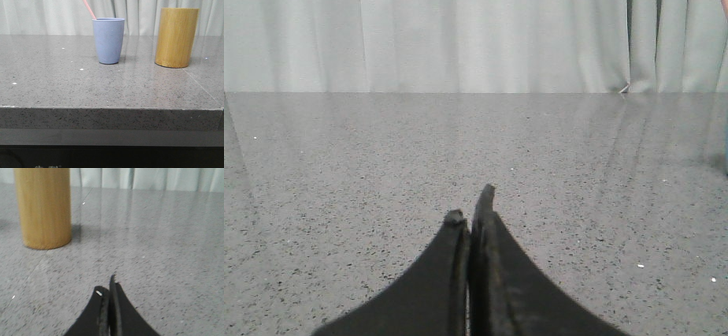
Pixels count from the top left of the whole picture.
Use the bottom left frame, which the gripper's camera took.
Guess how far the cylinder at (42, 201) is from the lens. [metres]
0.298
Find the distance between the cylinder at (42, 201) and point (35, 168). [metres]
0.044
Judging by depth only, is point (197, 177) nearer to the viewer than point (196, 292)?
Nope.
